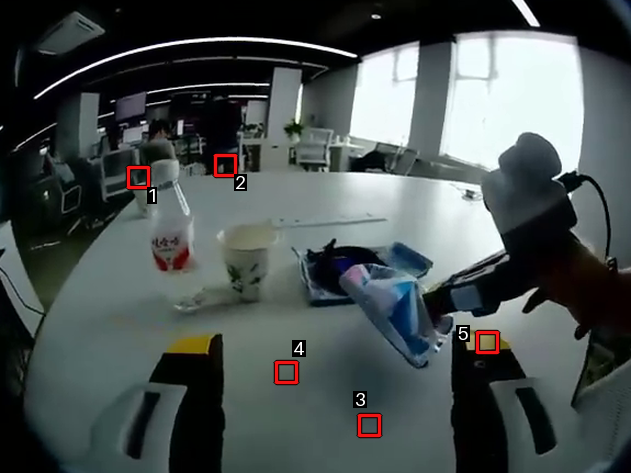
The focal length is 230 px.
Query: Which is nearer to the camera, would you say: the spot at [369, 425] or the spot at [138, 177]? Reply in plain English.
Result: Between the spot at [138, 177] and the spot at [369, 425], the nearer to the camera turns out to be the spot at [369, 425].
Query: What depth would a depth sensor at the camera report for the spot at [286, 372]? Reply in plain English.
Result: The camera's distance to the spot at [286, 372] comes out to 0.195 meters.
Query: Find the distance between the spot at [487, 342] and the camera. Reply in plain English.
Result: Along the camera's viewing axis, the spot at [487, 342] is 0.075 meters out.
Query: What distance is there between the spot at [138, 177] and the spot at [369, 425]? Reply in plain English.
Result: Going straight from the spot at [138, 177] to the spot at [369, 425] covers 2.695 meters.
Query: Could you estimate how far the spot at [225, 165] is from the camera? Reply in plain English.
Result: The spot at [225, 165] sits 2.368 meters from the camera.
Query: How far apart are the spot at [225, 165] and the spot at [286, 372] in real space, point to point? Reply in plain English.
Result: Measured in 3D, the distance from the spot at [225, 165] to the spot at [286, 372] is 2.553 meters.
